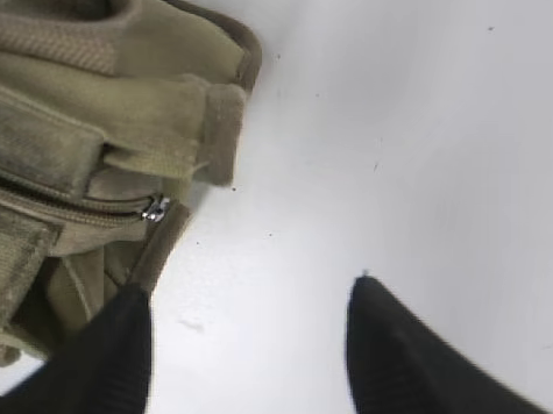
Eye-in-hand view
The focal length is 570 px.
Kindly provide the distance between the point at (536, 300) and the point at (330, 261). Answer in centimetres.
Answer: 12.3
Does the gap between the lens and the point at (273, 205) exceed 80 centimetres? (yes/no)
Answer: no
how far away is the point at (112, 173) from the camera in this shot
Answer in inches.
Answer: 7.3
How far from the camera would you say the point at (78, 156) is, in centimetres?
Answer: 17.1
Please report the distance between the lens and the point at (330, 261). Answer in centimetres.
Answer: 34.3
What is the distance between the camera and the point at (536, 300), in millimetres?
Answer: 345
